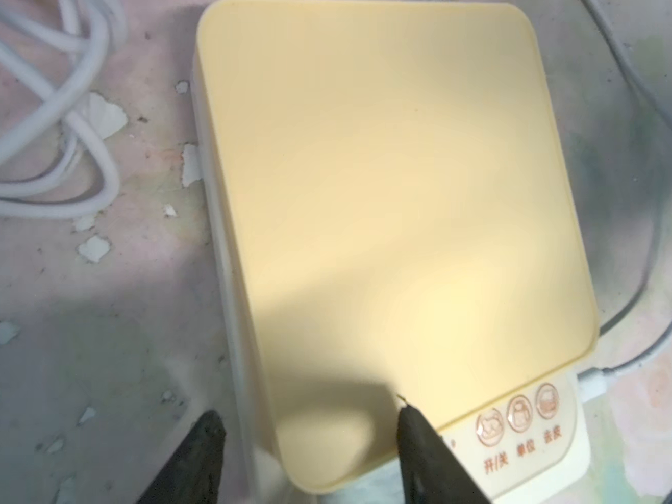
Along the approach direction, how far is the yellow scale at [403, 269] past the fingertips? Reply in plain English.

Something like 0.9 inches.

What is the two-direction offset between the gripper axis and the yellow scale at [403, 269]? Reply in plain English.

I'd say 1.1 inches right and 1.2 inches up.

